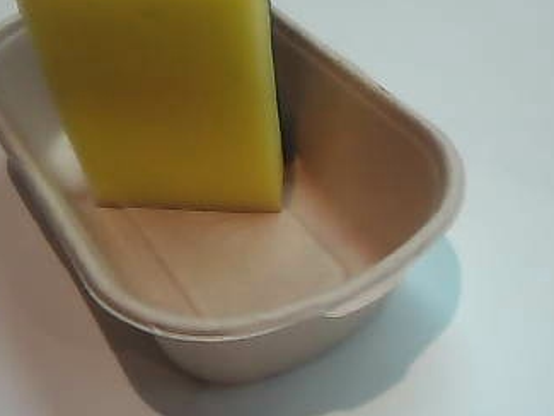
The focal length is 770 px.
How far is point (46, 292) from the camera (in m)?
0.259
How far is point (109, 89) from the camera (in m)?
0.244
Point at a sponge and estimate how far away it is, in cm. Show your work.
Position in the image: (144, 5)
Endpoints: (45, 69), (269, 51)
Size in the image = √((269 − 45)² + (69 − 51)²) = 225 px
True size ≈ 7.0 cm
Depth = focal length × true size / size in the image = 770 × 7.0 / 225 = 24.0 cm
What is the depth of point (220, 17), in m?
0.220
